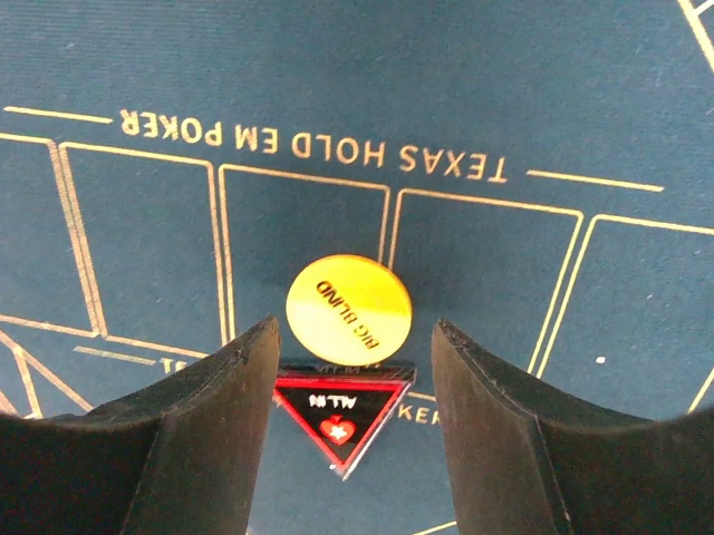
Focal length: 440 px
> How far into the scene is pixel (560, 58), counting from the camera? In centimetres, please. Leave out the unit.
12.1
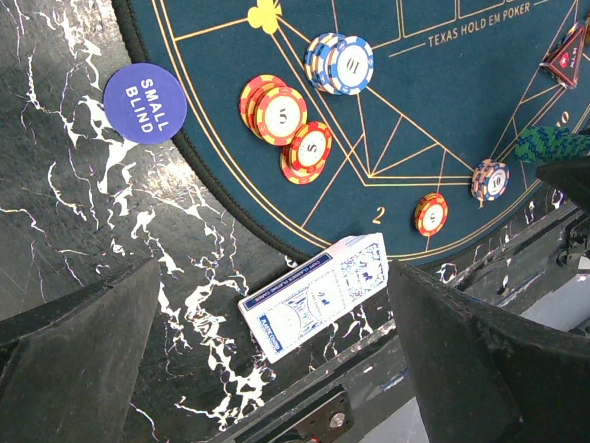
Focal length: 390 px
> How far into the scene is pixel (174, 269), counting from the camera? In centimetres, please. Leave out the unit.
28.6
